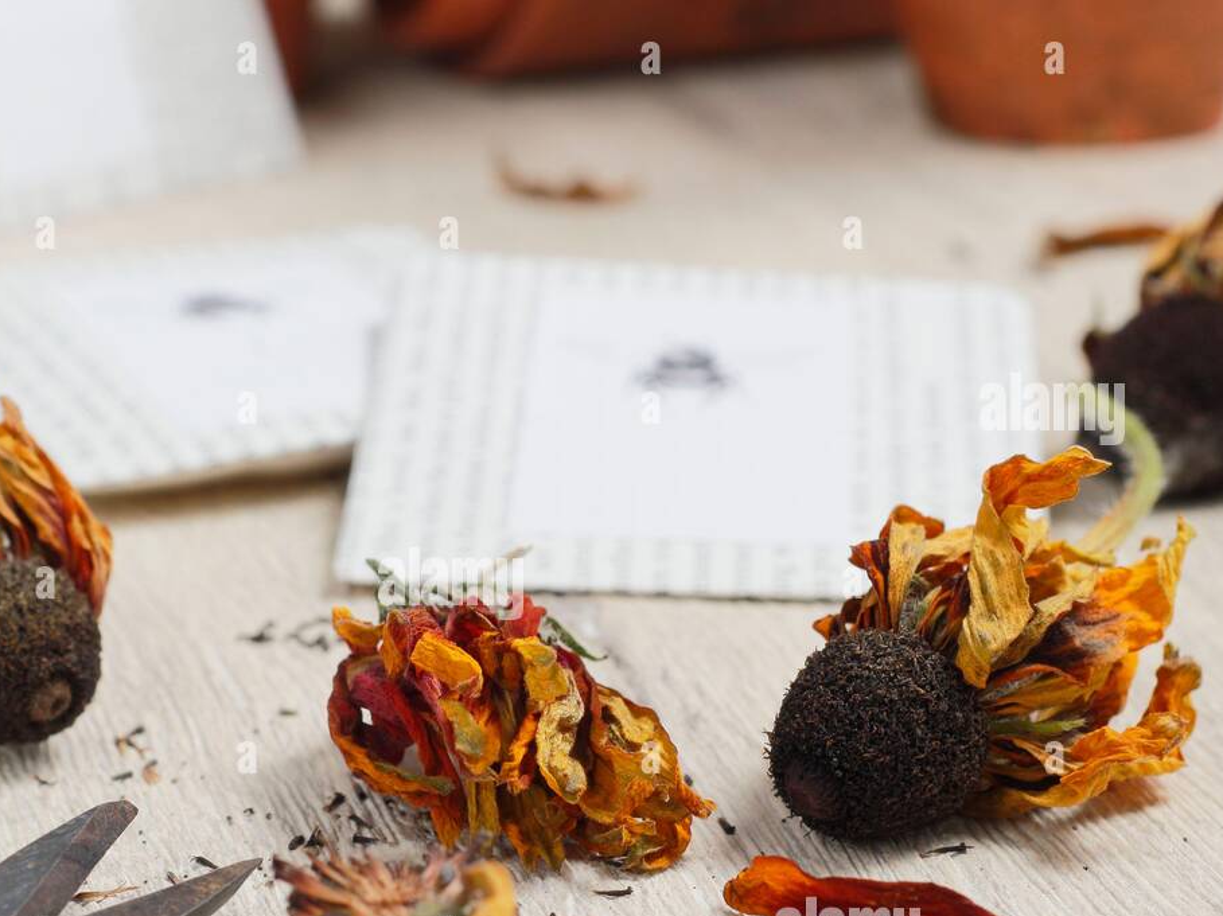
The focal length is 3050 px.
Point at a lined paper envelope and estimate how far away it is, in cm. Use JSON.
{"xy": [672, 420], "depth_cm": 48.1}
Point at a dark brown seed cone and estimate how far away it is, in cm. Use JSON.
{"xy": [876, 737], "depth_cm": 36.9}
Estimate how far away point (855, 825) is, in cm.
37.6
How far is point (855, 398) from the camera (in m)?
0.486
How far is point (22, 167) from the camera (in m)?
0.590
